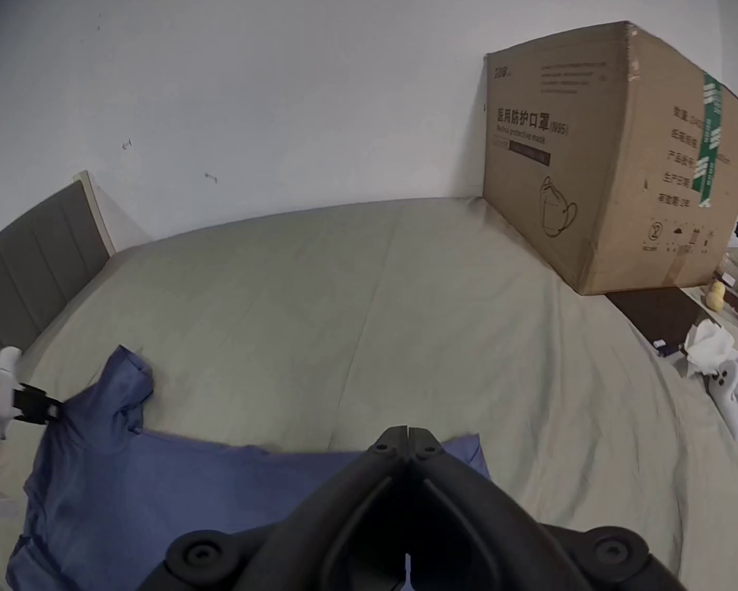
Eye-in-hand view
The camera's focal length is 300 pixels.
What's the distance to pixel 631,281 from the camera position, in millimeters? roughly 437 millimeters
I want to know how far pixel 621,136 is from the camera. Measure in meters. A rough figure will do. roughly 0.29 meters
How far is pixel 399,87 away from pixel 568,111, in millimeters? roughly 536 millimeters
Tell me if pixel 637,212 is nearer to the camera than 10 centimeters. no
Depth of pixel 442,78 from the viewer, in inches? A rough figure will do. roughly 29 inches
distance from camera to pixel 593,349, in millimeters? roughly 345 millimeters
